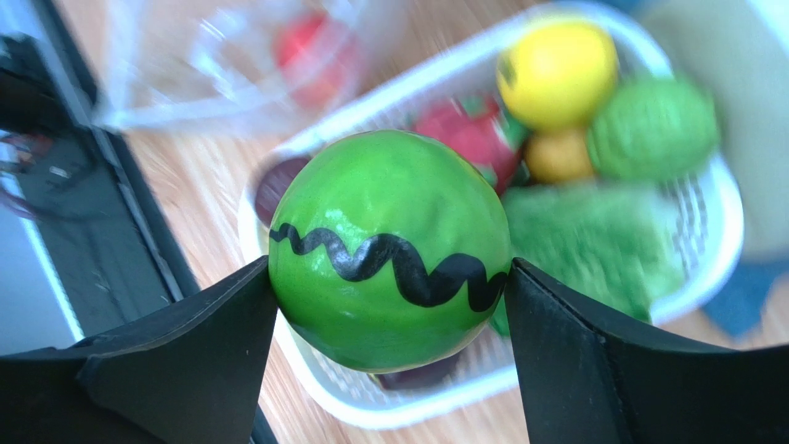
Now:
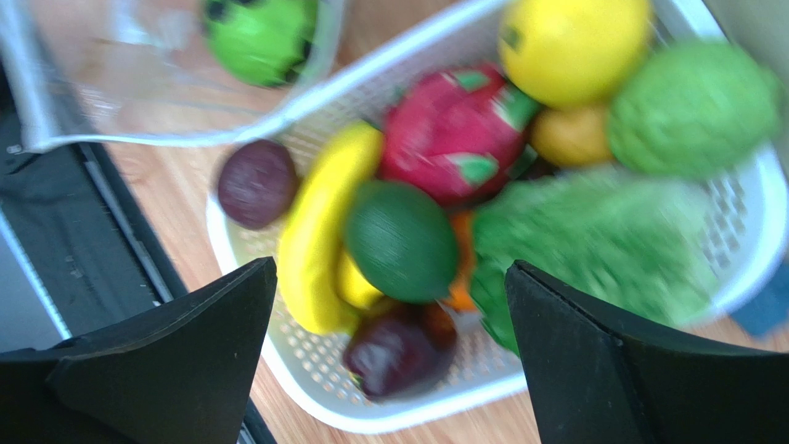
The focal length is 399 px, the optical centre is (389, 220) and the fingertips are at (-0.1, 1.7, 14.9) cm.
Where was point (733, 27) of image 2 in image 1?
[680, 67]
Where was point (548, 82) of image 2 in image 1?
[538, 109]
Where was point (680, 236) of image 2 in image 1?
[654, 234]
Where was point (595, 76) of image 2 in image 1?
[575, 104]
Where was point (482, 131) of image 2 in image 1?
[483, 146]
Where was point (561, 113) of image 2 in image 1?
[549, 136]
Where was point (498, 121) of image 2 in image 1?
[497, 140]
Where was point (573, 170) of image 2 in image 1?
[562, 183]
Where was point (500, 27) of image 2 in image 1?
[496, 66]
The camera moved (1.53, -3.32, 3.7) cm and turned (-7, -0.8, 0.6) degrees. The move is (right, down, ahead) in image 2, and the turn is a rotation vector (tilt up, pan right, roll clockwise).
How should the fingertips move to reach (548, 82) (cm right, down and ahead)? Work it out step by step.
In image 1: (538, 109)
Lens distortion: small
With the camera's turn undone = (538, 109) rotated by (7, 0.8, -0.6) degrees = (550, 52)
Parallax in y = 52 - 82 = -30 px
Pixels from centre = 52 - 220 = -168 px
Depth = (focal length × move down - pixels from centre × move ahead) / parallax = (399 × (-3.32) - (-168) × 3.7) / (-30) = (-1324.68 - (-621.6)) / (-30) = -703.08 / (-30) = 23.4 cm
Right of the camera ≈ 9.4 cm
Down from the camera ≈ -8.2 cm
From the fingertips = (right, down, depth) - fingertips = (9.4, -8.2, 23.4) - (-0.1, 1.7, 14.9) = (9.5, -9.9, 8.5) cm
Would closing now pinch that exact spot? no
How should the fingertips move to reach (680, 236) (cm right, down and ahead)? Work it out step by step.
In image 1: (654, 234)
Lens distortion: small
With the camera's turn undone = (654, 234) rotated by (7, 0.8, -0.6) degrees = (663, 182)
Parallax in y = 182 - 236 = -54 px
Pixels from centre = 182 - 220 = -38 px
Depth = (focal length × move down - pixels from centre × move ahead) / parallax = (399 × (-3.32) - (-38) × 3.7) / (-54) = (-1324.68 - (-140.6)) / (-54) = -1184.08 / (-54) = 21.9 cm
Right of the camera ≈ 16.2 cm
Down from the camera ≈ 0.9 cm
From the fingertips = (right, down, depth) - fingertips = (16.2, 0.9, 21.9) - (-0.1, 1.7, 14.9) = (16.3, -0.8, 7.0) cm
Would closing now pinch that exact spot? no
